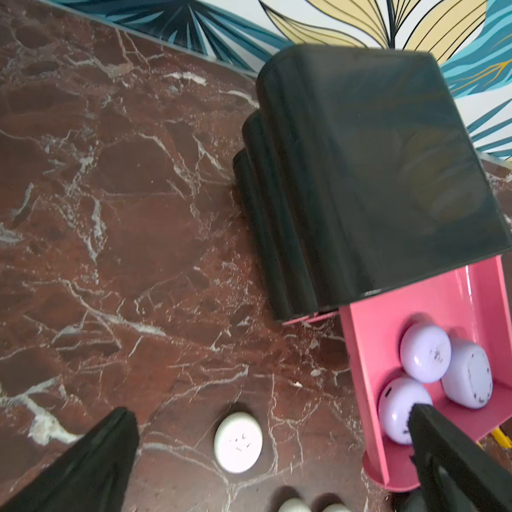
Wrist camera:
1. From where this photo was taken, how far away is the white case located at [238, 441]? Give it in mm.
287 millimetres
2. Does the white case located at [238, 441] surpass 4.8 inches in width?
No
